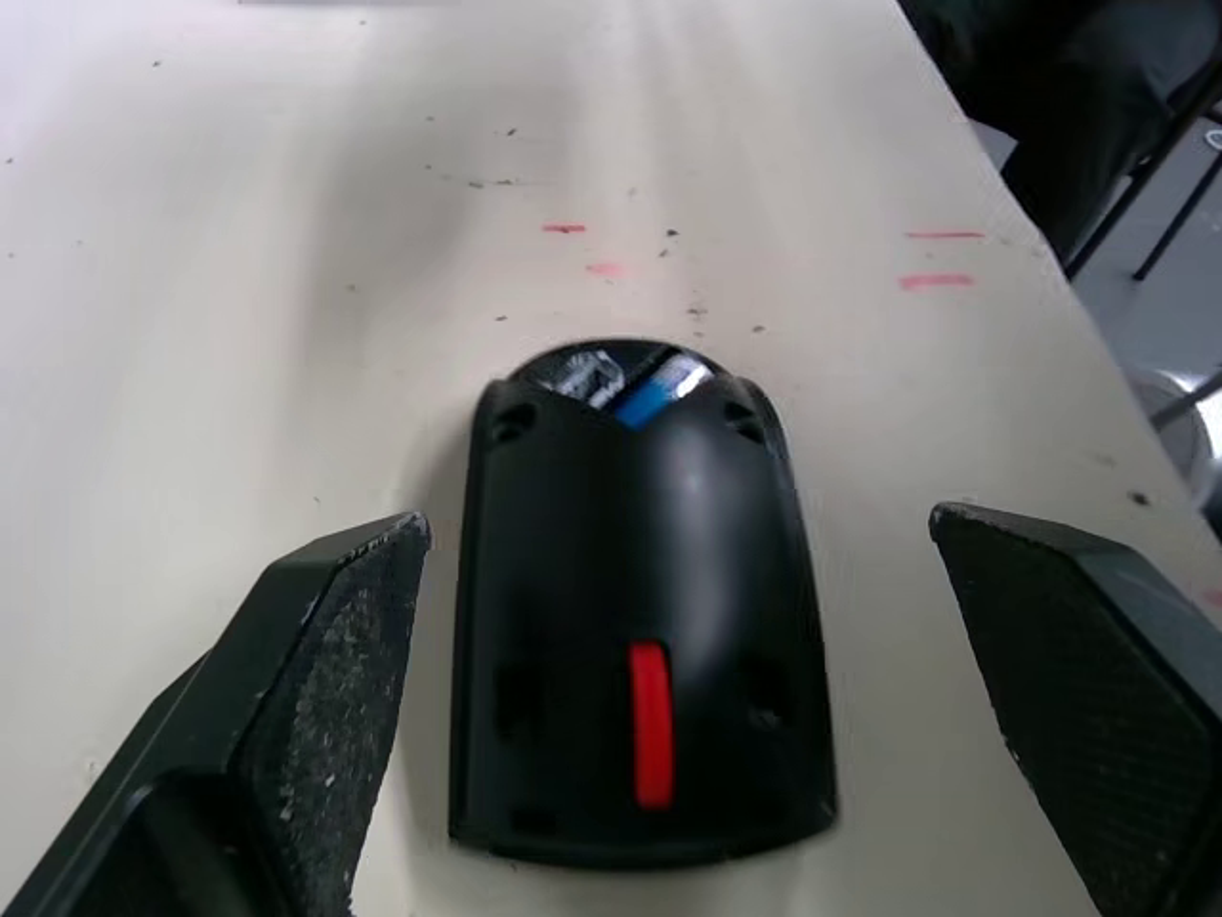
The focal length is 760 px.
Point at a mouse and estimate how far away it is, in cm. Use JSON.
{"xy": [642, 711], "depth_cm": 10.6}
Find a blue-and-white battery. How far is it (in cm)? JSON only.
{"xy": [680, 373], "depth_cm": 14.8}
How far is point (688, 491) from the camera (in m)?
0.13
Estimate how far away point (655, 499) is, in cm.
12.8
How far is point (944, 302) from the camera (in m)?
0.19
